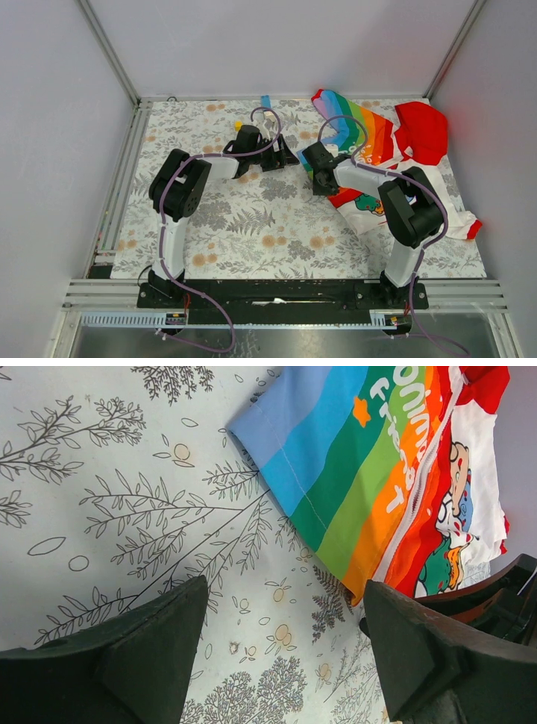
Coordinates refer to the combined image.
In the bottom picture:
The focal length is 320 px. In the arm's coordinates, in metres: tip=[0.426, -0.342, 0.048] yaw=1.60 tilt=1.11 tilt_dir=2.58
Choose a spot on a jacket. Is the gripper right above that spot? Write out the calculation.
Jacket: at (346, 463)
Where the gripper would land: (240, 582)
Gap right in the picture ≈ 0.089 m
Gap up in the picture ≈ 0.077 m
Picture right, in the arm's axes = (cos(yaw), sin(yaw)) = (cos(1.60), sin(1.60)) = (-0.029, 1.000)
Picture up, in the arm's axes = (-sin(yaw), cos(yaw)) = (-1.000, -0.029)
Move = gap right · picture right + gap up · picture up = 0.089 · (-0.029, 1.000) + 0.077 · (-1.000, -0.029) = (-0.080, 0.087) m
Goal = tip + move = (0.426, -0.342) + (-0.080, 0.087) = (0.346, -0.255) m
Distance to move = √((-0.080)² + 0.087²) = 0.118 m
Lined up (within 0.02 m)? 0.118 ≥ 0.02, so no
